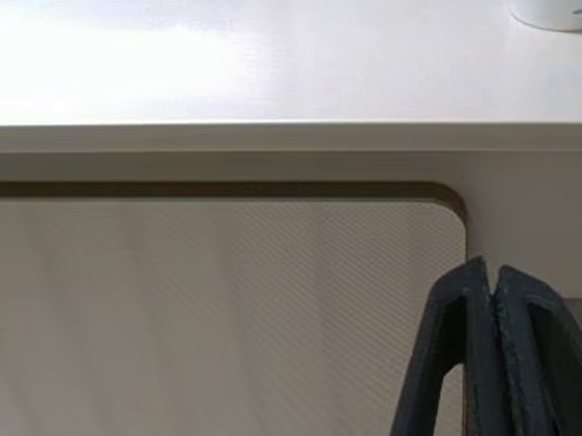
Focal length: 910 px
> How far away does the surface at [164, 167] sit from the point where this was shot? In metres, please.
Roughly 0.422 meters from the viewpoint.
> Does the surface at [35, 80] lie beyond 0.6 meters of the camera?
no
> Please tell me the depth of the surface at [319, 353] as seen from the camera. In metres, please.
0.468 meters, roughly.
